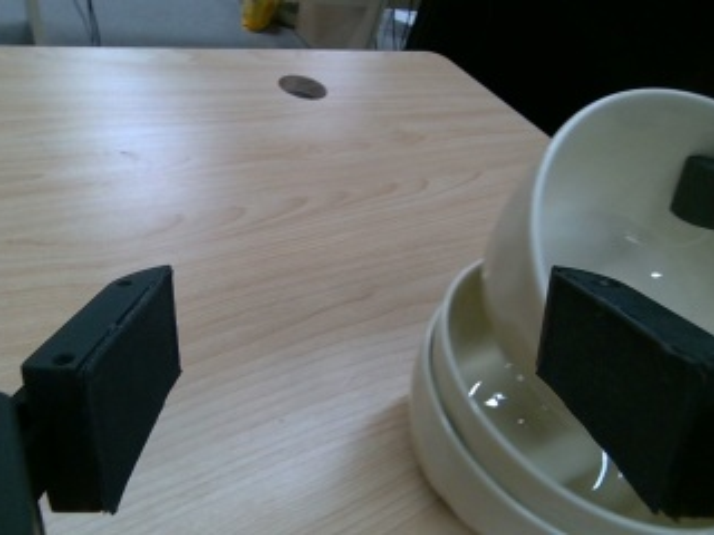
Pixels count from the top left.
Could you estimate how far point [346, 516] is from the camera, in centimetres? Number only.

21

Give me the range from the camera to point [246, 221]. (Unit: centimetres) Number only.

32

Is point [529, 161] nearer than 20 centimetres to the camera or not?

no

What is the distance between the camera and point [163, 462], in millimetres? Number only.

200

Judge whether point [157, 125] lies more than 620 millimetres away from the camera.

no

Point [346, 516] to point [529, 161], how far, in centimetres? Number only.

40

